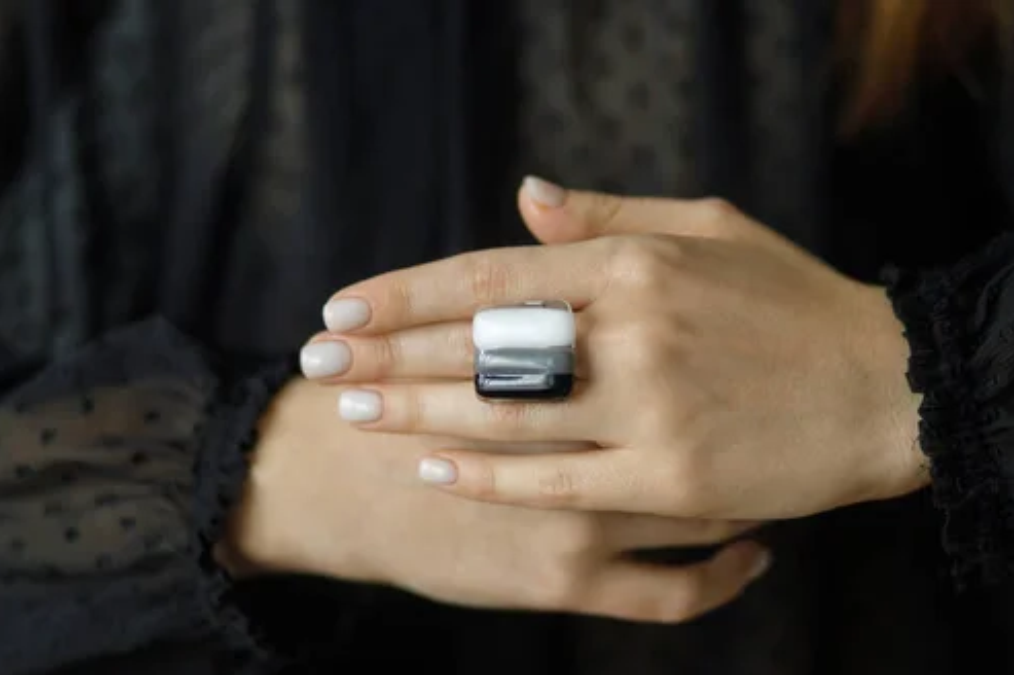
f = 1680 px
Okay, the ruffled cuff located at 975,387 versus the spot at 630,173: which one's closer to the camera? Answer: ruffled cuff located at 975,387
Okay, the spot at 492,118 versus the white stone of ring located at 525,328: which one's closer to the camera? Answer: white stone of ring located at 525,328
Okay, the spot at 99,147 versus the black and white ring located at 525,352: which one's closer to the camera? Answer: black and white ring located at 525,352
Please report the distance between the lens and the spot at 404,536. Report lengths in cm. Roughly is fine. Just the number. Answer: 51
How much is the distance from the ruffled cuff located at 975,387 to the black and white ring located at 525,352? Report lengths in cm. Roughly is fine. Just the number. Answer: 14
